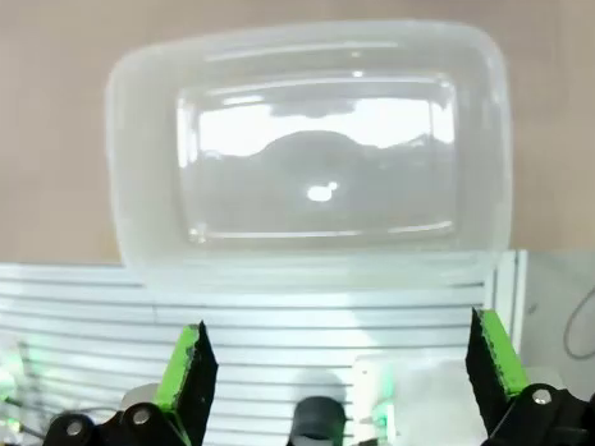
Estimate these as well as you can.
depth reading for pixel (x=577, y=419) (cm) ... 8.4
farther from camera (pixel (x=475, y=37) vs pixel (x=257, y=84)) ... pixel (x=257, y=84)
sensor-to-pixel (x=283, y=395) distance (cm) ... 66.3
